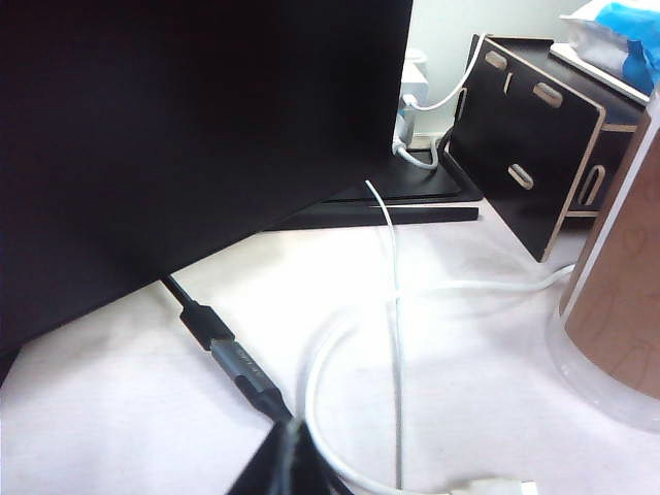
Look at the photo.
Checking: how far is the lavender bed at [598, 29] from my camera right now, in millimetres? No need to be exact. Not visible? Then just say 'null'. null
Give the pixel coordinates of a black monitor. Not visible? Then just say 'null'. [186, 123]
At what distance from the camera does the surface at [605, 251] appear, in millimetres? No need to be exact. Estimated at 233 millimetres.
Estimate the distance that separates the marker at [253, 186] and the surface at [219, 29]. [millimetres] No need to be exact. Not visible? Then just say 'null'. null
